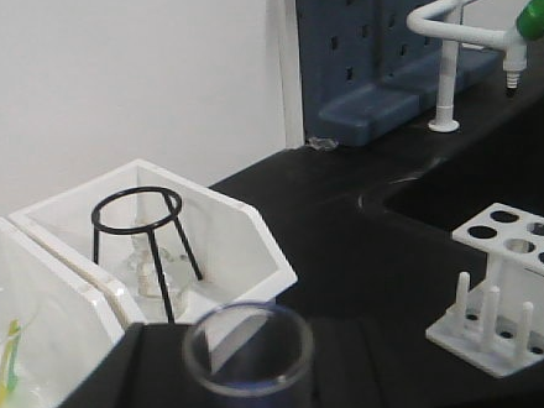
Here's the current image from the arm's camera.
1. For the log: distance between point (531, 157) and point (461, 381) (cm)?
~64.4 centimetres
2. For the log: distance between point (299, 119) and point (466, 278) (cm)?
~45.7 centimetres
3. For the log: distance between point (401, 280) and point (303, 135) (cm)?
~35.8 centimetres
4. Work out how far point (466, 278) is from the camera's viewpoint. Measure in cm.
Looks like 50.8 centimetres.
